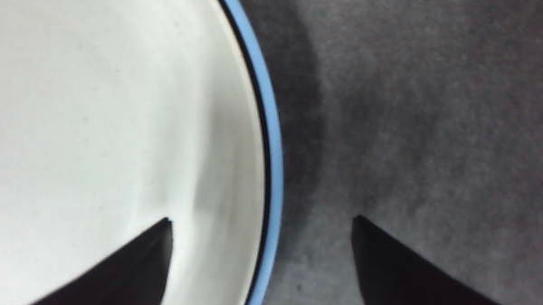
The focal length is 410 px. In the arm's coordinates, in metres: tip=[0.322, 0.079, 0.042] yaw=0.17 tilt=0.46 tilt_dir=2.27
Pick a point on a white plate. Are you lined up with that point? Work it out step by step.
White plate: at (113, 118)
Spot straight below the gripper: (263, 230)
Error right in the picture ≈ -0.057 m
Error up in the picture ≈ 0.035 m
Picture right, in the arm's axes = (cos(yaw), sin(yaw)) = (cos(0.17), sin(0.17)) = (0.986, 0.169)
Picture up, in the arm's axes = (-sin(yaw), cos(yaw)) = (-0.169, 0.986)
Move = error right × picture right + error up × picture up = -0.057 × (0.986, 0.169) + 0.035 × (-0.169, 0.986) = (-0.062, 0.025) m
New position = tip + move = (0.322, 0.079) + (-0.062, 0.025) = (0.260, 0.104) m
Distance to move = √((-0.062)² + 0.025²) = 0.067 m
Lined up (within 0.02 m)? 0.067 ≥ 0.02, so no
